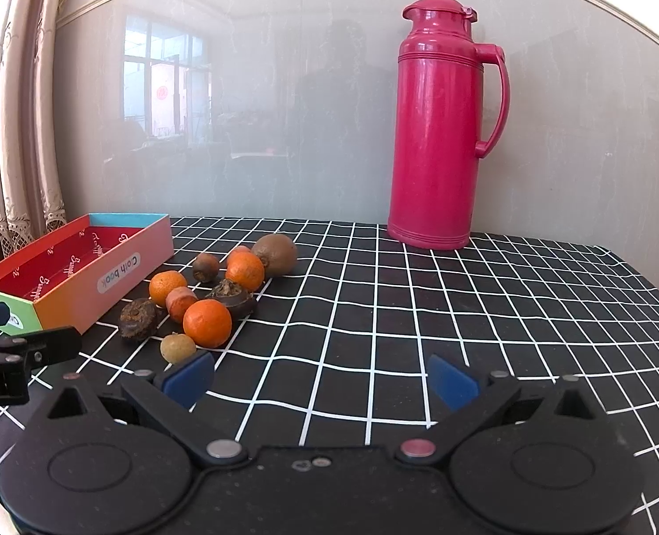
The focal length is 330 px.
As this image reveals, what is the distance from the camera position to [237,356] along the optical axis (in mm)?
243

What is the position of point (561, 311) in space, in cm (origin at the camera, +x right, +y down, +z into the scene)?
(26.5, 4.9, 30.6)

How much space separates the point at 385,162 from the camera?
53.6 cm

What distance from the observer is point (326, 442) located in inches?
6.92

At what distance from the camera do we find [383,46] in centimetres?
45.5

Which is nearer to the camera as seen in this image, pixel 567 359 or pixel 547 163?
pixel 567 359

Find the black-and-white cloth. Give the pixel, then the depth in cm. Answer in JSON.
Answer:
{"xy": [462, 308], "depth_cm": 31.6}

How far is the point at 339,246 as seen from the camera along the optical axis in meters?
0.456

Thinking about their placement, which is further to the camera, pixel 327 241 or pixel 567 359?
pixel 327 241

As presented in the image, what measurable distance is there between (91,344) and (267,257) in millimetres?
201

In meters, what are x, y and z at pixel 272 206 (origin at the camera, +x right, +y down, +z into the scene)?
(-0.104, -0.112, 0.594)

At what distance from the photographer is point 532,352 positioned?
0.249 meters

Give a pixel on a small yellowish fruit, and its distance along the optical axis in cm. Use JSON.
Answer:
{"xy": [178, 347], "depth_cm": 21.8}

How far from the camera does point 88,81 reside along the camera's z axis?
0.515m

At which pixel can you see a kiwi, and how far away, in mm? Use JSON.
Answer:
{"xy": [276, 254], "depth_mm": 345}

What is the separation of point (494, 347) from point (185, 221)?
0.525 m

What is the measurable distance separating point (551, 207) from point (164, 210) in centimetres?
77.6

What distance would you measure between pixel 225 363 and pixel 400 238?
32.6cm

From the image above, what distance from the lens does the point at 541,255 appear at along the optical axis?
1.492 feet

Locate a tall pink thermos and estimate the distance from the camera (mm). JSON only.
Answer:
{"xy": [441, 126], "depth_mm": 396}

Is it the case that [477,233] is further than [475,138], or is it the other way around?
[477,233]
